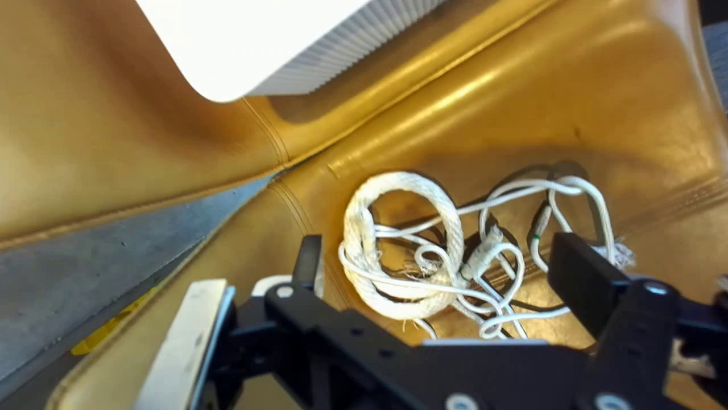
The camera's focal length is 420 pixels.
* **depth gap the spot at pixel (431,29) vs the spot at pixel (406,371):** 293 mm.
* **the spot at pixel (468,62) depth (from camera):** 385 mm.
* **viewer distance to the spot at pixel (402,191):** 427 mm.
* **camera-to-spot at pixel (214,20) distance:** 248 mm.
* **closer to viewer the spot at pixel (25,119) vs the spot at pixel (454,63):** The spot at pixel (25,119).
